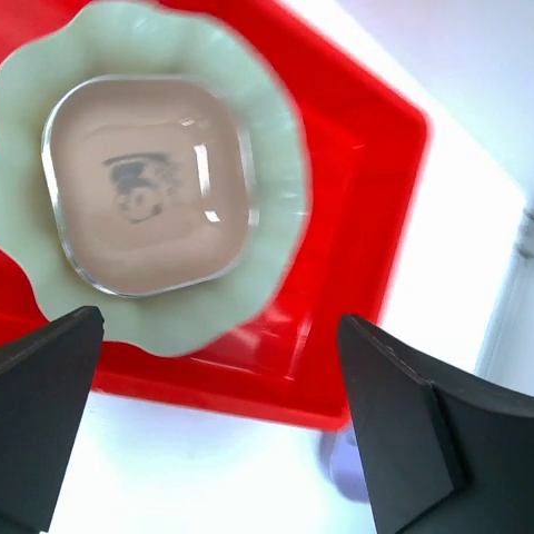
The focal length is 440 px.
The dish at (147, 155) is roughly 14.2 centimetres across.
